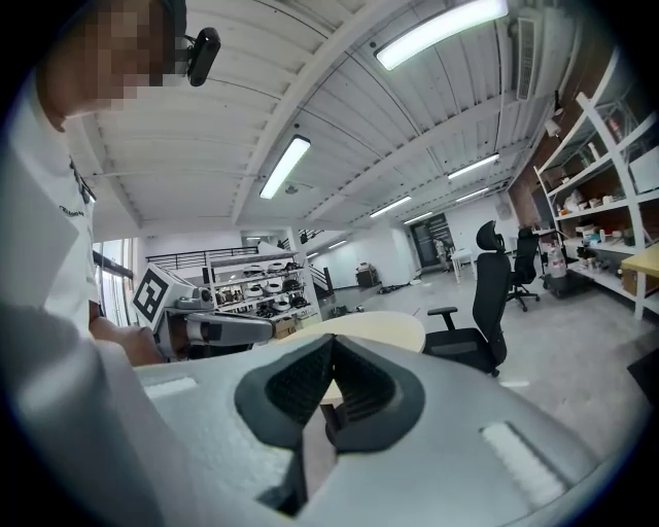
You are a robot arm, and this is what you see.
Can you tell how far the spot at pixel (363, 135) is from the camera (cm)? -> 174
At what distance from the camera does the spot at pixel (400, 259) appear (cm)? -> 462
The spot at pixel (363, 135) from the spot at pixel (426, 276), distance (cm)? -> 485
